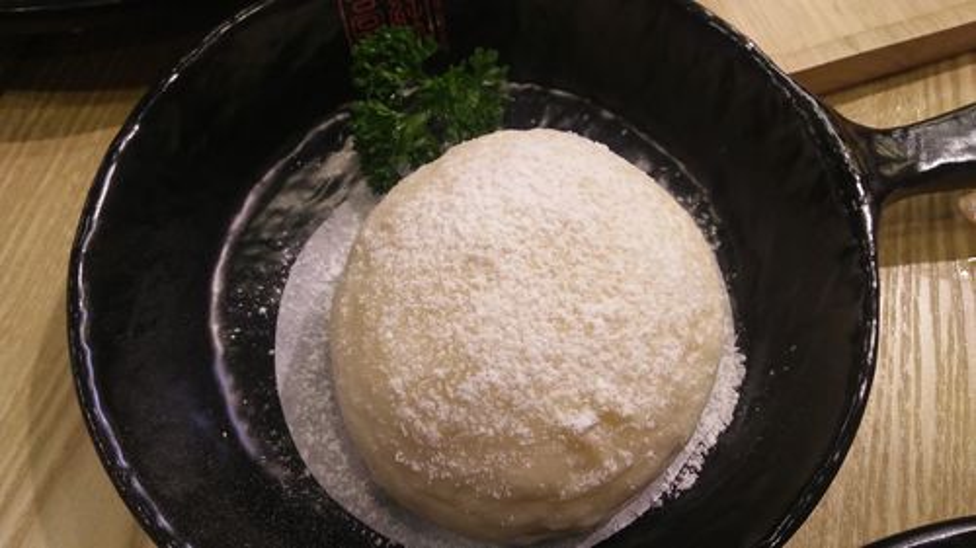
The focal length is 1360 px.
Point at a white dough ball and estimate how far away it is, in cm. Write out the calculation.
Location: (526, 336)
Opposite edges: (436, 519), (611, 153)
Apparent span = sqrt((611 - 436)^2 + (519 - 153)^2) = 406 px
Real span ≈ 8.8 cm
Depth = focal length * real span / apparent span = 1360 * 8.8 / 406 = 29.5 cm
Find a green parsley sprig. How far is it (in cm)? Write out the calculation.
Location: (418, 102)
Opposite edges: (354, 131), (502, 65)
Apparent span = sqrt((502 - 354)^2 + (131 - 65)^2) = 162 px
Real span ≈ 4.1 cm
Depth = focal length * real span / apparent span = 1360 * 4.1 / 162 = 34.4 cm
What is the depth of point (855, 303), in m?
0.31
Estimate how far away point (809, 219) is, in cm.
32.5
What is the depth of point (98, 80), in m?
0.37
